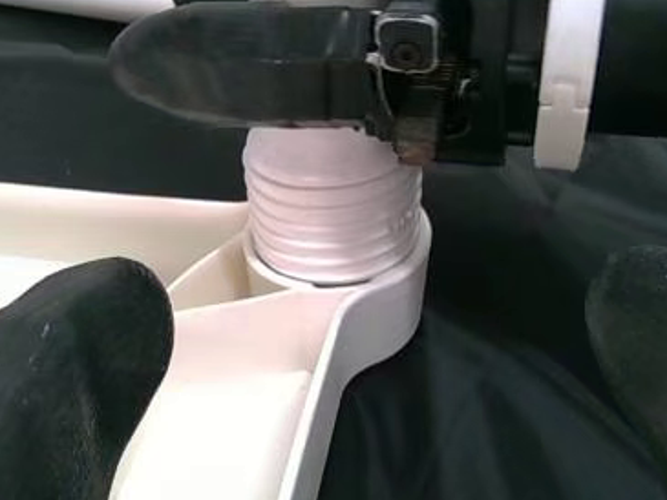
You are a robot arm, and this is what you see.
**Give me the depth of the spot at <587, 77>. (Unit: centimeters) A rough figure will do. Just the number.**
14

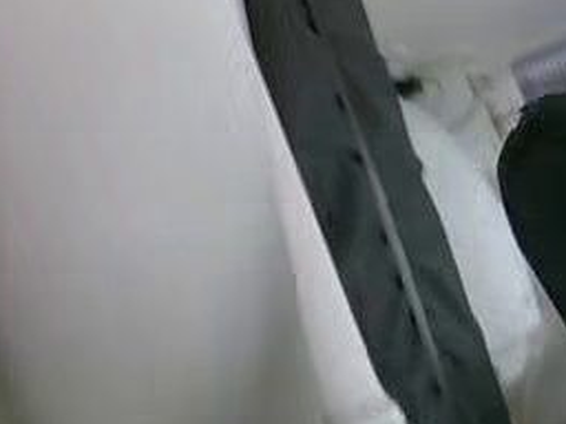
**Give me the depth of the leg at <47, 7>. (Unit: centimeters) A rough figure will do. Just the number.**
7

